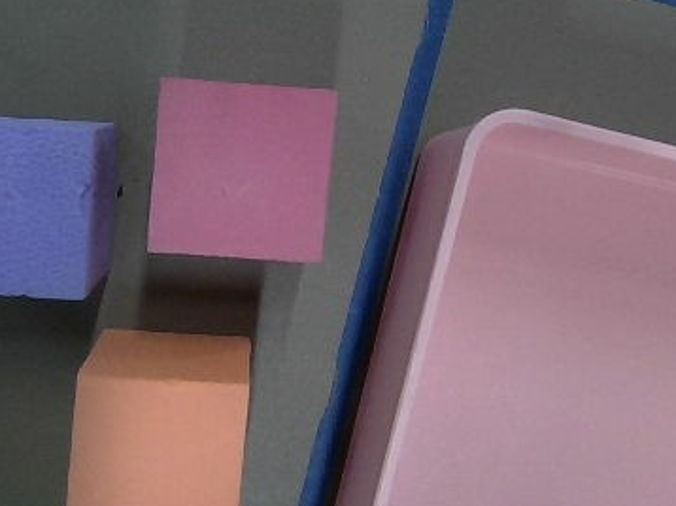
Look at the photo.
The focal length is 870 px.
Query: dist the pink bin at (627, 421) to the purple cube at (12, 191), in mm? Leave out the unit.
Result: 267
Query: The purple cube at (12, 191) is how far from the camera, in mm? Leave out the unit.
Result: 291
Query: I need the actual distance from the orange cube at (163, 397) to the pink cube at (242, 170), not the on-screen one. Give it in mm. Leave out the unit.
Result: 83
